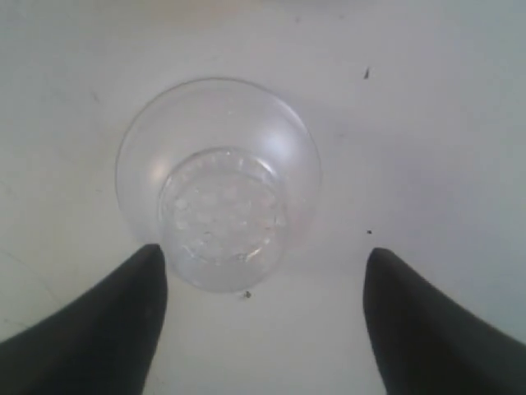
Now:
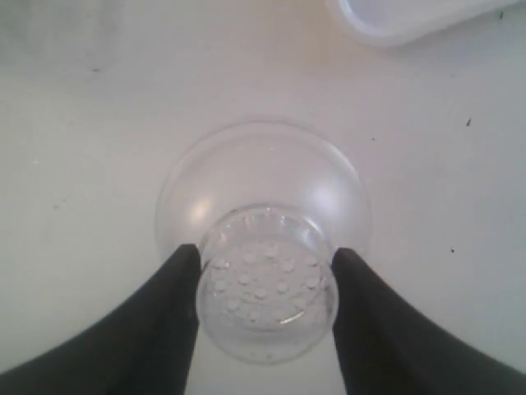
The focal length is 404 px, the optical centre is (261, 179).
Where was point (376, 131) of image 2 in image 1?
[254, 91]
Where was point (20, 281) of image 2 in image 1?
out of view
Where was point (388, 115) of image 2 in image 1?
[265, 69]
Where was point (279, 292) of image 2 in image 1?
moved
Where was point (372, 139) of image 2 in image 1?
[250, 103]
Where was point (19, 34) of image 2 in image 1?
out of view
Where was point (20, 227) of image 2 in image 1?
out of view
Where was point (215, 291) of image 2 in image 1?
moved
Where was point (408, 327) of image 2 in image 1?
on the gripper
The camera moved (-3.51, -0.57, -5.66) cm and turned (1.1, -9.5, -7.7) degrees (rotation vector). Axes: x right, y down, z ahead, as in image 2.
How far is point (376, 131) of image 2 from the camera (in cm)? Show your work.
Match in image 1: (254, 91)
Lens distortion: small
Without the rotation = (254, 91) rotated by (-1.1, 9.5, 7.7) degrees = (333, 102)
Disparity in x = 333 − 376 = -43 px
Pixels from centre = 333 − 261 = 72 px
Depth = (focal length × move right − pixels from centre × move ahead) ÷ disparity = (404 × (-3.51) − 72 × (-5.66)) ÷ (-43) = (-1418.04 − (-407.52)) ÷ (-43) = -1010.52 ÷ (-43) = 23.5 cm
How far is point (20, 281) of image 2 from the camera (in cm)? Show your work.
Match in image 1: out of view, so can't triangulate
Estimated depth ≈ 27.5 cm
